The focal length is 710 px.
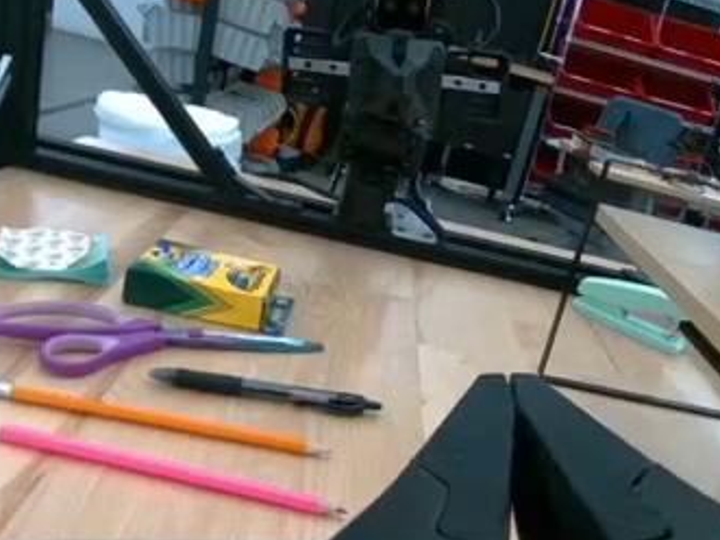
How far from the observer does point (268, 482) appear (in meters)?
0.36

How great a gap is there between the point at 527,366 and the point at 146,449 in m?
0.31

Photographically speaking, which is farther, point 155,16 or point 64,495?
point 155,16

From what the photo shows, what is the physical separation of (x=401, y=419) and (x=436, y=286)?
258 millimetres

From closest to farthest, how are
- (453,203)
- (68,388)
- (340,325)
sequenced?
(68,388) → (340,325) → (453,203)

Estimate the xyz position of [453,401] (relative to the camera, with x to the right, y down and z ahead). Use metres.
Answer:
(0.065, 0.091, 0.481)

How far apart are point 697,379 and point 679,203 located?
1955 millimetres

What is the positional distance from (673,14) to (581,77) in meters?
0.70

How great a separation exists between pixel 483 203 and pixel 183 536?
12.654 feet

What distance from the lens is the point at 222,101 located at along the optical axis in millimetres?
2708

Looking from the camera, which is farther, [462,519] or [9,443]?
[9,443]

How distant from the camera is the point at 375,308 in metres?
0.60

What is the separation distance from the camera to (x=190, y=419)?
0.39 meters

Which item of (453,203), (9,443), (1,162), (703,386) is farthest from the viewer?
(453,203)

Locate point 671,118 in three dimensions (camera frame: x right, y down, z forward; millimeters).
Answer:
(1496, -728, 3241)

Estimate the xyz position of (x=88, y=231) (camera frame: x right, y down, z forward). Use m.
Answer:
(-0.229, -0.032, 0.627)

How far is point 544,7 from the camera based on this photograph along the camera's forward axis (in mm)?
4097

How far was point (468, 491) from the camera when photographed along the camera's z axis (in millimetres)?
67

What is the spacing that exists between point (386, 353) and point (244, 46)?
2276 millimetres

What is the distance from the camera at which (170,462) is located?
0.36 metres

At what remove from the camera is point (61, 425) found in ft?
1.23

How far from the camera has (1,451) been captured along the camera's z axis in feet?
1.14

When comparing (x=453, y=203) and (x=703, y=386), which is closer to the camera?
(x=703, y=386)
